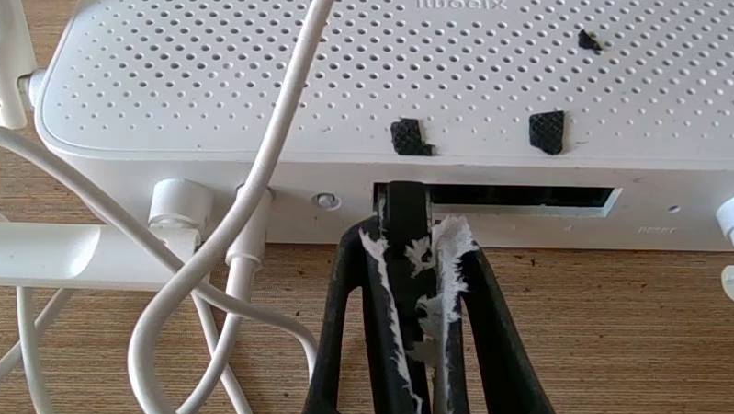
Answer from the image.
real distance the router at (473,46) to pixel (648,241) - 7 centimeters
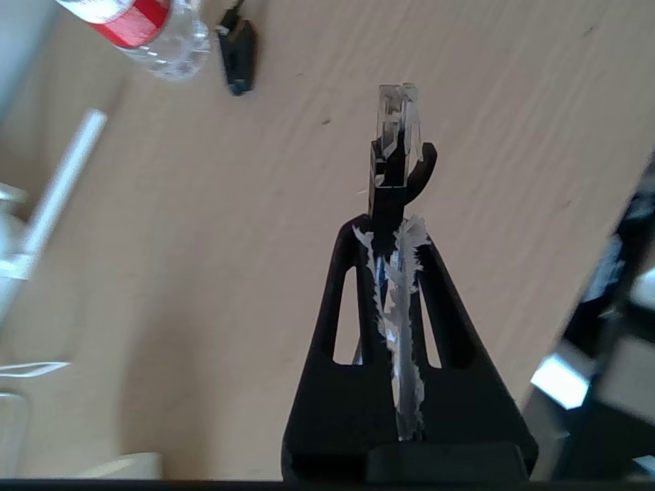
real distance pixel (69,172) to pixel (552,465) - 48 centimeters
